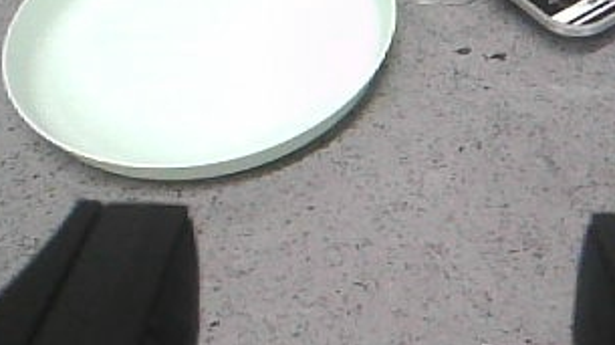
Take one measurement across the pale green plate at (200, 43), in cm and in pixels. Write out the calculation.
Physical size: about 17.9 cm
Edge pixels: (4, 76), (393, 11)
Apparent size = sqrt((393 - 4)^2 + (76 - 11)^2) = 394 px
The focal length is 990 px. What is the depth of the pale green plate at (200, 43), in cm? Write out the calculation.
Depth = focal length * physical size / apparent size = 990 * 17.9 / 394 = 45.0 cm
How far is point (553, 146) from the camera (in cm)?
42.6
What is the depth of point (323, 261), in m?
0.39
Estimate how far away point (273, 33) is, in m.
0.48
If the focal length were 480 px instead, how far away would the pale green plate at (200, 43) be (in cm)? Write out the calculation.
Depth = focal length * physical size / apparent size = 480 * 17.9 / 394 = 21.8 cm
